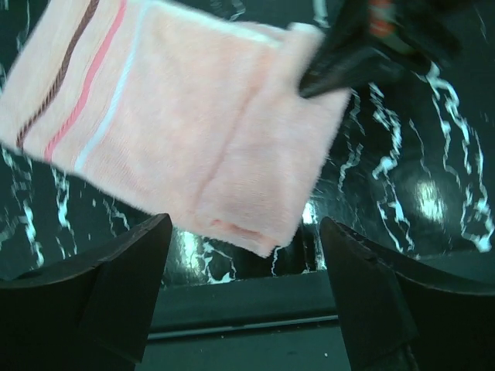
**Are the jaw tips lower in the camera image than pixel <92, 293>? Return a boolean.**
false

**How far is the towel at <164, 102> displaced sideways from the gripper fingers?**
6.8cm to the left

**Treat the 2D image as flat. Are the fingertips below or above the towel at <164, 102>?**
below

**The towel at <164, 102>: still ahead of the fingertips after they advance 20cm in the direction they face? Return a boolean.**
false

